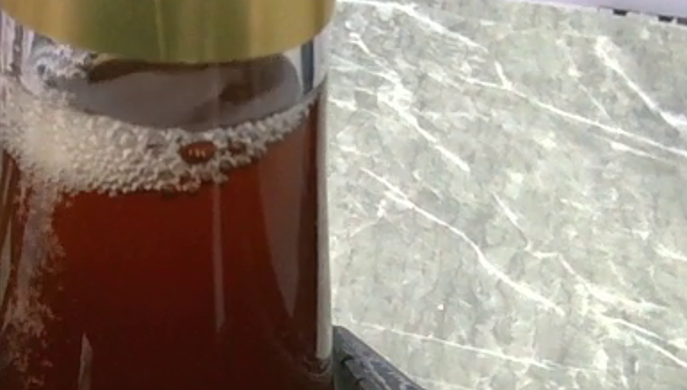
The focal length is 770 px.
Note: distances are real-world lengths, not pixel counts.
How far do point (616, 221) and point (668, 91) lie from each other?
12.7 cm

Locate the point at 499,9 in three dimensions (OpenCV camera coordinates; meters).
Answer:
(0.105, -0.128, 0.579)

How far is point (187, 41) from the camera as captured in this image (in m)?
0.088

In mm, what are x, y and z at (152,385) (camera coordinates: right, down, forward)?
(-24, 24, 93)

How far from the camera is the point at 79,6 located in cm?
8.4

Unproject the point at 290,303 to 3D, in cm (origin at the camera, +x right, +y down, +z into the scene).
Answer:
(-0.7, 1.5, 10.4)

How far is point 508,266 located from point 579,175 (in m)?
0.084

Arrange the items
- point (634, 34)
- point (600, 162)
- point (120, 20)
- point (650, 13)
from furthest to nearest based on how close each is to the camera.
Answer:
point (650, 13)
point (634, 34)
point (600, 162)
point (120, 20)

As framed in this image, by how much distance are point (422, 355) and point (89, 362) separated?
280 mm

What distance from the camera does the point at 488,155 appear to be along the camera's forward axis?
0.463m

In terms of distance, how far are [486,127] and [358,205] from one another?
102 mm

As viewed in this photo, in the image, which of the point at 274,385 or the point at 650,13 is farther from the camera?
the point at 650,13

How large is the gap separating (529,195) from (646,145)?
0.083 m

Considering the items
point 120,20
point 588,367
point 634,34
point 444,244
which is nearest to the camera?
point 120,20

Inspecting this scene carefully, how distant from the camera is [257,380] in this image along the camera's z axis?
10.0 centimetres

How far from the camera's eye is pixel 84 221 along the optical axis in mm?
89

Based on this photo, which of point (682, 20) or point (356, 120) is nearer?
point (356, 120)

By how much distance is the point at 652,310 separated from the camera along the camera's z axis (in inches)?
15.19

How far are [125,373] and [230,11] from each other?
4.6 centimetres

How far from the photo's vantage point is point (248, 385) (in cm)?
9.9

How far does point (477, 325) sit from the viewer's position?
1.224 feet

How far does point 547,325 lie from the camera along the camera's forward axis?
14.79 inches

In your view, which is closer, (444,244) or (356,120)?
(444,244)
